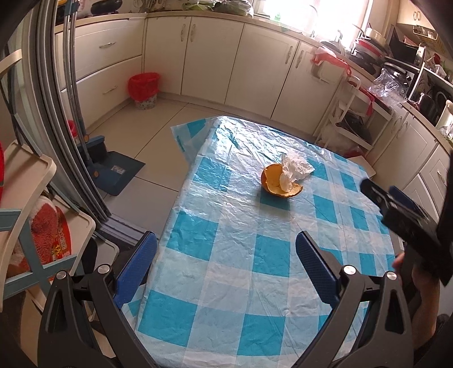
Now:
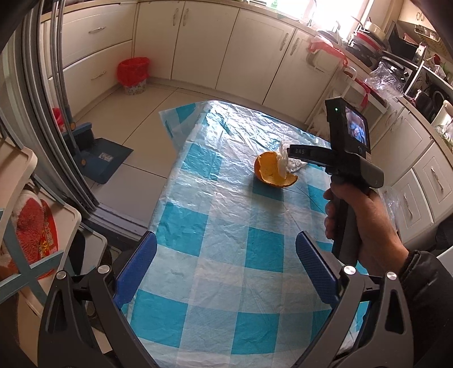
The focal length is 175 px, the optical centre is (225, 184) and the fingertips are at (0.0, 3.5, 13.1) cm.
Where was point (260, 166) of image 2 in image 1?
[267, 178]
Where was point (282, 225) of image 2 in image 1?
[289, 232]
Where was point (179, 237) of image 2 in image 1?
[190, 243]
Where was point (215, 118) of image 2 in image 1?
[224, 133]
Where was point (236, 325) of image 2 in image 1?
[243, 327]
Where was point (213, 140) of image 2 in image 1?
[222, 154]
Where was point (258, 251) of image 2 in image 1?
[265, 256]
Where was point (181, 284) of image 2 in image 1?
[192, 286]
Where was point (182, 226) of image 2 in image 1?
[193, 233]
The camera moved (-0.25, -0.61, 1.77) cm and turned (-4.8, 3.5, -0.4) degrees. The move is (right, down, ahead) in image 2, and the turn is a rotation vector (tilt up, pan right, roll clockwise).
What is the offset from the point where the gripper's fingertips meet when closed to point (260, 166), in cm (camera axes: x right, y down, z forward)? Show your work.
Match in image 1: (267, 178)
Lens distortion: small
Corrected for the turn = (267, 178) rotated by (4.8, -3.5, 0.4) degrees = (256, 164)
Parallax in x = 256 - 260 = -4 px, too small to triangulate
Depth ≈ 26.1 cm
Right of the camera ≈ 5.5 cm
Down from the camera ≈ -2.6 cm
From the fingertips = (right, down, depth) - fingertips = (5.5, -2.6, 26.1) - (0.0, 3.5, 13.1) = (5.5, -6.1, 13.0) cm
Is that point where the fingertips would close? no
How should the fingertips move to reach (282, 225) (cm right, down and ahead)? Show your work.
Match in image 1: (289, 232)
Lens distortion: small
Corrected for the turn = (289, 232) rotated by (4.8, -3.5, 0.4) degrees = (276, 216)
Parallax in y = 216 - 225 = -9 px, too small to triangulate
Depth ≈ 24.1 cm
Right of the camera ≈ 8.5 cm
Down from the camera ≈ 6.0 cm
From the fingertips = (right, down, depth) - fingertips = (8.5, 6.0, 24.1) - (0.0, 3.5, 13.1) = (8.5, 2.5, 11.0) cm
Is that point where the fingertips would close? no
